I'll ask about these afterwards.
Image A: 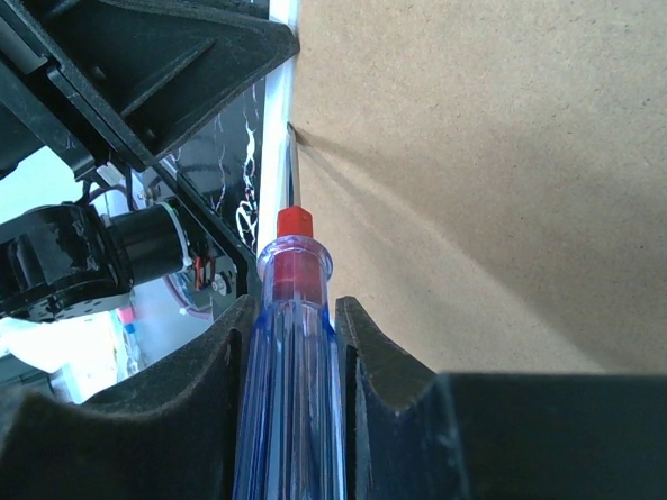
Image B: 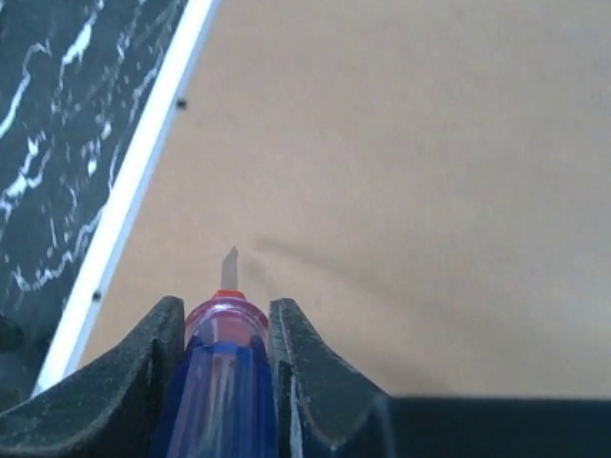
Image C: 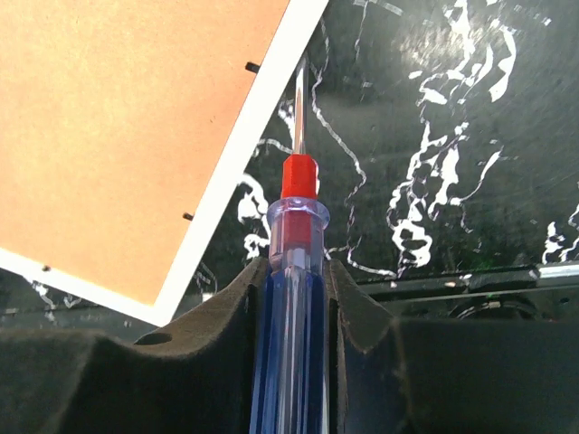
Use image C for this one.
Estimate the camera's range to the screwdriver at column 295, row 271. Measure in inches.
approximately 5.0 inches
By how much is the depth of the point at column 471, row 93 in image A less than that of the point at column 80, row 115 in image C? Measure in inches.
3.3 inches
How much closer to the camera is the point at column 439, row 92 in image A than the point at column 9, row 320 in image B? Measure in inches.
6.7 inches
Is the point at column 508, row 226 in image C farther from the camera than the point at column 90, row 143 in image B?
no
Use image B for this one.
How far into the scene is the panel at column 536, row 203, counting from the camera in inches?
approximately 8.7 inches
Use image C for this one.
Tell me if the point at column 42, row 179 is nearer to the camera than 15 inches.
yes
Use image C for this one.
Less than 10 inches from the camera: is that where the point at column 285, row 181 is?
yes
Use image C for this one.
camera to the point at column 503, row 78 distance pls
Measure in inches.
approximately 7.7 inches
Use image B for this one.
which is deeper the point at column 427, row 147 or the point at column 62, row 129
the point at column 62, row 129
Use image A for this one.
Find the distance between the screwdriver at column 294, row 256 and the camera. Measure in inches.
approximately 5.7 inches
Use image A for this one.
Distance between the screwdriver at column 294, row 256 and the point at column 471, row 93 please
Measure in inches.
approximately 2.9 inches
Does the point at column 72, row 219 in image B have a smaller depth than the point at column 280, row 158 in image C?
no
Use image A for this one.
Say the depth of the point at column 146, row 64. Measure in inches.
approximately 7.4 inches
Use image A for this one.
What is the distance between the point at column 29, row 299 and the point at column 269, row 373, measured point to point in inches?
approximately 11.5 inches
